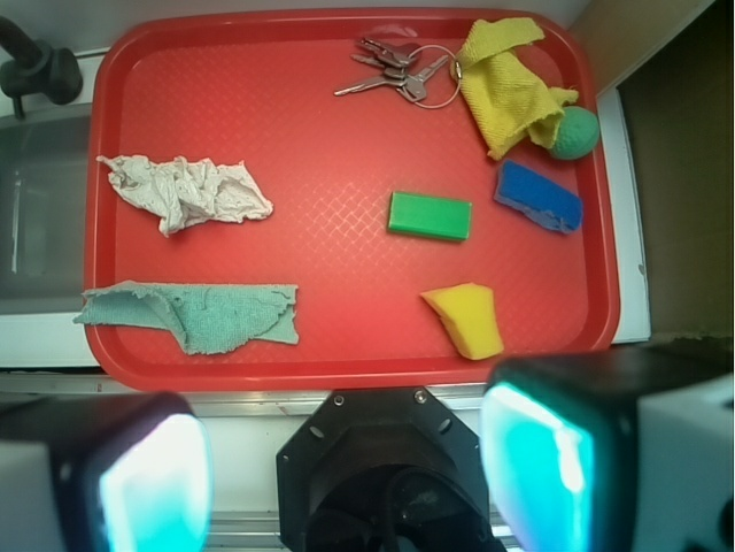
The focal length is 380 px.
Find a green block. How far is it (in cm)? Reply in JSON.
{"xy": [431, 215], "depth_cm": 28.3}
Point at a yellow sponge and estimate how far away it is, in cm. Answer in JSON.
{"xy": [466, 322], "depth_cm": 26.5}
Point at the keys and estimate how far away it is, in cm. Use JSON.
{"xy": [396, 71], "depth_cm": 30.2}
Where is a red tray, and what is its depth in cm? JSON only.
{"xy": [333, 346], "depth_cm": 28.8}
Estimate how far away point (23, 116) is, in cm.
30.6
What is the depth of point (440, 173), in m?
0.300
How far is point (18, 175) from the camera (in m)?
0.302
